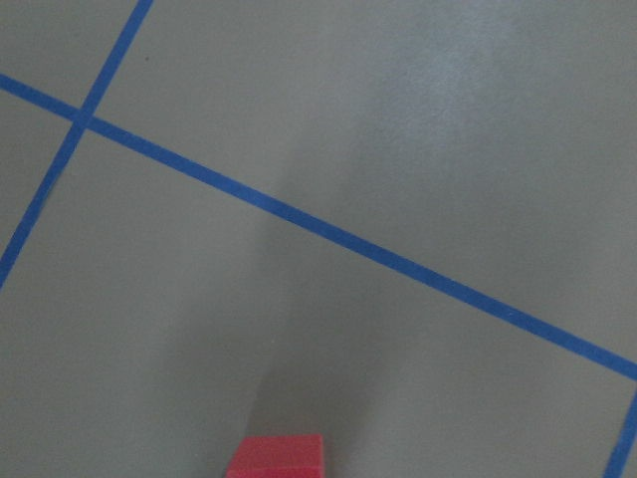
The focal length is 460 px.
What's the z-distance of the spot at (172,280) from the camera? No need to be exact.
11 in.
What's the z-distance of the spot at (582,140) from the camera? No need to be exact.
11 in.
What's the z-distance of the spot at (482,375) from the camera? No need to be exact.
11 in.
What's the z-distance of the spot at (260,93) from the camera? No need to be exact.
11 in.
